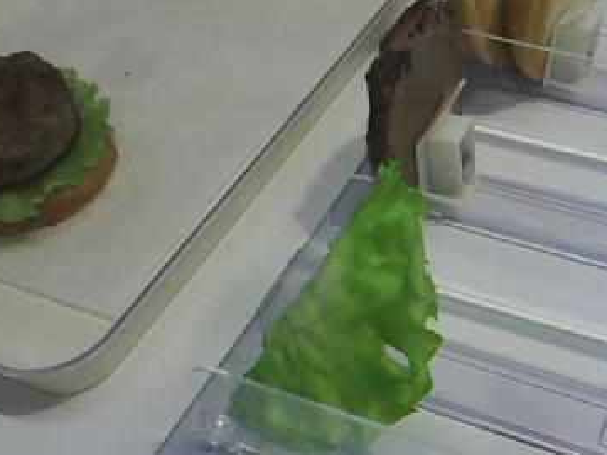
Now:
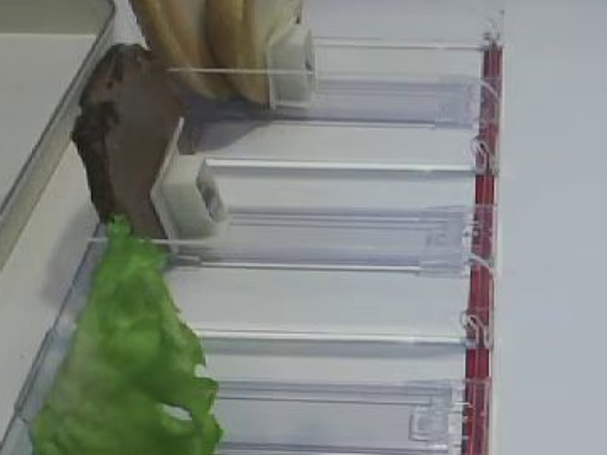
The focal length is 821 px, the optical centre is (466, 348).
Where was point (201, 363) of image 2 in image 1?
[433, 316]
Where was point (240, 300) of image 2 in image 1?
[468, 264]
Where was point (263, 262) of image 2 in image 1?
[499, 232]
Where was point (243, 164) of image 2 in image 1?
[503, 135]
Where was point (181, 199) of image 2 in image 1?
[441, 156]
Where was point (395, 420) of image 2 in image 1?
[589, 420]
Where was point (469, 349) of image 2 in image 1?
out of view
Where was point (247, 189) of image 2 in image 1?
[500, 160]
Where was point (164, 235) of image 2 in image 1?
[418, 186]
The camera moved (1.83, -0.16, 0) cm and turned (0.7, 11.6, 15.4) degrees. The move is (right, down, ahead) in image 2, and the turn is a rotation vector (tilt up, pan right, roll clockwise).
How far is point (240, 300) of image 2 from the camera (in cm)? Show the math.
Match in image 1: (468, 264)
Lens distortion: small
Without the rotation = (468, 264) rotated by (-0.7, -11.6, -15.4) degrees = (280, 297)
Shift in x = 280 − 240 = 40 px
Pixels from centre = 280 − 466 = -186 px
Depth = (focal length × move right − pixels from centre × move ahead) / shift = (821 × 1.83 − (-186) × 0) / 40 = (1502.43 − 0) / 40 = 1502.43 / 40 = 37.6 cm
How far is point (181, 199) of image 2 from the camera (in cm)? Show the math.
Match in image 1: (441, 156)
Lens distortion: small
Without the rotation = (441, 156) rotated by (-0.7, -11.6, -15.4) degrees = (222, 197)
Shift in x = 222 − 181 = 41 px
Pixels from centre = 222 − 466 = -244 px
Depth = (focal length × move right − pixels from centre × move ahead) / shift = (821 × 1.83 − (-244) × 0) / 41 = (1502.43 − 0) / 41 = 1502.43 / 41 = 36.6 cm
